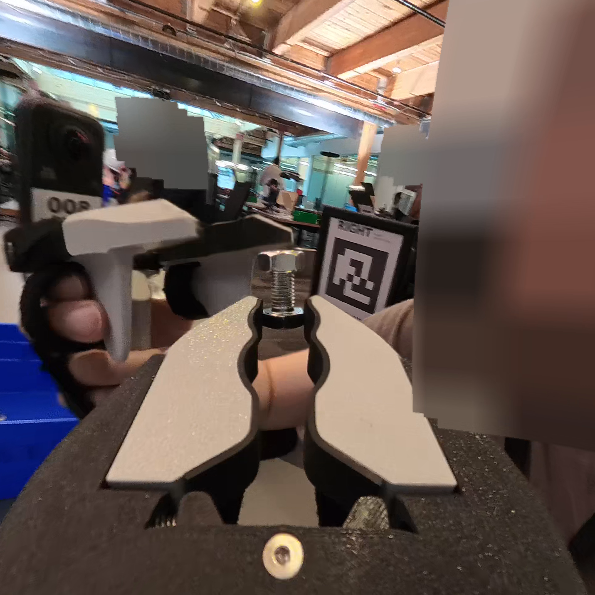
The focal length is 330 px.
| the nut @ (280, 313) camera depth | 13 cm |
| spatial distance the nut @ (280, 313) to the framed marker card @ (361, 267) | 69 cm |
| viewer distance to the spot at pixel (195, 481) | 6 cm |
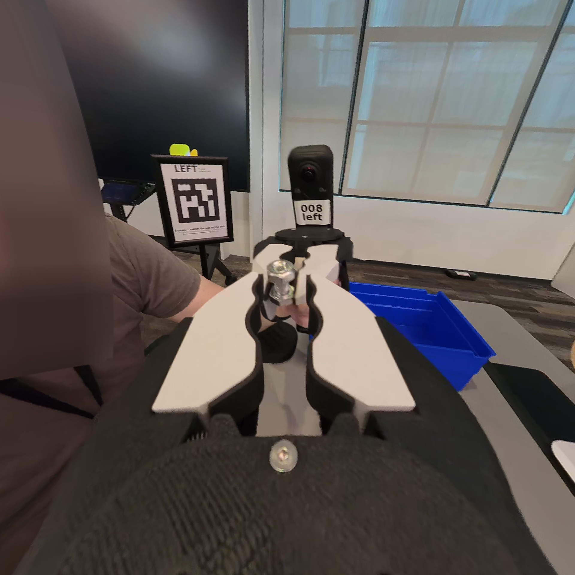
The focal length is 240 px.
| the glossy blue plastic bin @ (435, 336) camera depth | 55 cm |
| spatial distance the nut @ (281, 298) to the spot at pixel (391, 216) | 292 cm |
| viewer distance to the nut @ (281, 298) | 16 cm |
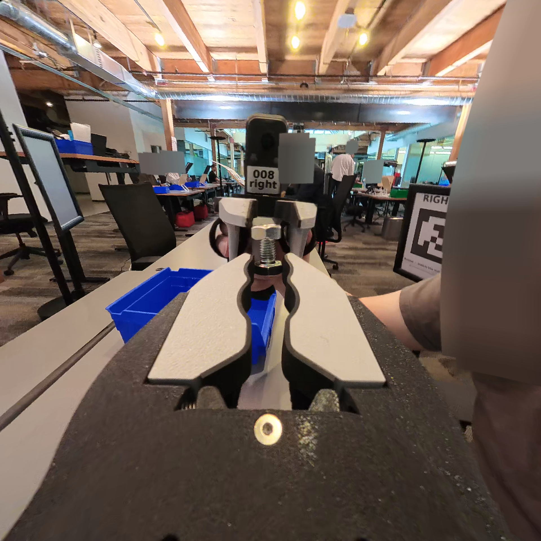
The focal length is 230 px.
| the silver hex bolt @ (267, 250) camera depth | 13 cm |
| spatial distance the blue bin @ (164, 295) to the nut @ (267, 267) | 53 cm |
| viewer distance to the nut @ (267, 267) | 13 cm |
